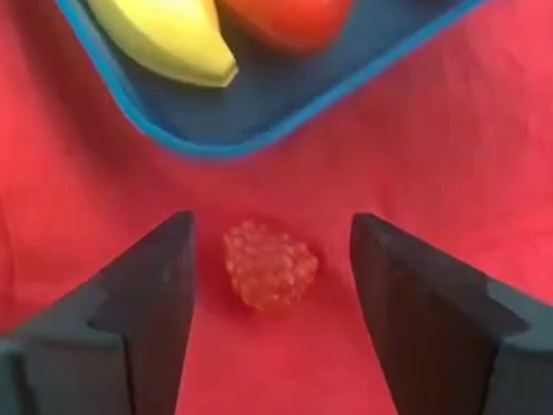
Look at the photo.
If I'm the end effector, what's the offset to the red raspberry from my fingertips?
1. 4 mm to the right, 21 mm up, 26 mm forward
2. 4 mm to the right, 21 mm down, 26 mm forward
2

